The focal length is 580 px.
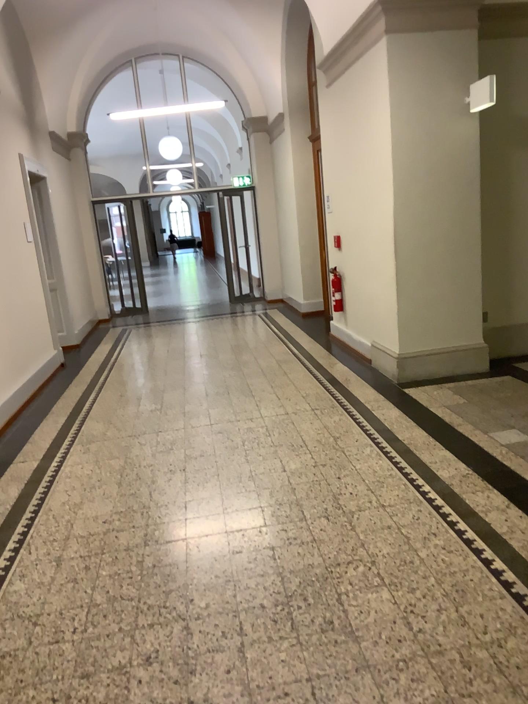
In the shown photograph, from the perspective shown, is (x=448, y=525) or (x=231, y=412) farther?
(x=231, y=412)

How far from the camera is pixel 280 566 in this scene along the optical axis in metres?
2.55

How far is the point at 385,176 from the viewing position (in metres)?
4.82

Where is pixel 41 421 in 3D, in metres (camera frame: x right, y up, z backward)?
(-1.87, -0.59, -4.88)

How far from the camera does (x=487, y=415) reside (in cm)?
412

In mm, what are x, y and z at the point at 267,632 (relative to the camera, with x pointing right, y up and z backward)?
(6, -1045, -2154)

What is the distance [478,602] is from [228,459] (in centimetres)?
189

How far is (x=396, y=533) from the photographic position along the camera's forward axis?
2711mm

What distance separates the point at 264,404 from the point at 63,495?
5.93 feet

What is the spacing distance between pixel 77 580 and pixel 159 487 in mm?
918

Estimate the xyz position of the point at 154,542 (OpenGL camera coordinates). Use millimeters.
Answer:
(-543, -937, -2846)

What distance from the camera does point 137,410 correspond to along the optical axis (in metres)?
4.95

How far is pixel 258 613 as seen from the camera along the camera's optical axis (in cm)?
226

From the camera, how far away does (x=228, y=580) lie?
2.48m

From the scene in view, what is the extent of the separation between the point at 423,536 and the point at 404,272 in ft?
8.85

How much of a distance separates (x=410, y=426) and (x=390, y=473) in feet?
2.53

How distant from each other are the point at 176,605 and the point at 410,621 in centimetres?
92

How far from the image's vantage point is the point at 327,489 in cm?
322

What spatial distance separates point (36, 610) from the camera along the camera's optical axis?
241cm
